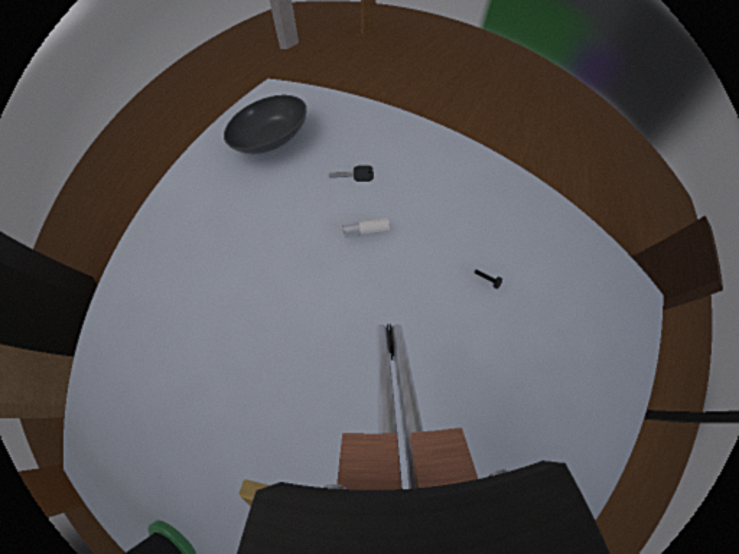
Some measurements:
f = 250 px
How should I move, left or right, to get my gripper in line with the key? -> Left for the key.
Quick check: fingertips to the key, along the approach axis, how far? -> 8.0in ahead.
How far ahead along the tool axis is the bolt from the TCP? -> 4.8in ahead.
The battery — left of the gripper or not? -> Yes.
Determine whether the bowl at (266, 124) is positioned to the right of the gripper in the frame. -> No.
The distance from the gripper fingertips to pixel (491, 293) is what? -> Roughly 7.0in.
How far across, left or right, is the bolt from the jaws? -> Roughly 4.8in to the right for the bolt.
